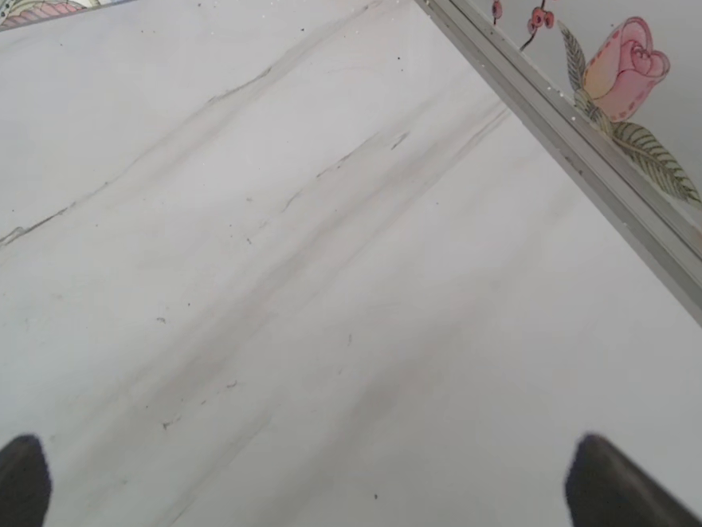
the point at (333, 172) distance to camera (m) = 0.29
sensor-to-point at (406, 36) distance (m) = 0.36
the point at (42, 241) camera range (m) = 0.27
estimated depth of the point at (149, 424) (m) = 0.22
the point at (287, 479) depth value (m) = 0.21
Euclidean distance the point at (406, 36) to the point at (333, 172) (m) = 0.13
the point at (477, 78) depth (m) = 0.33
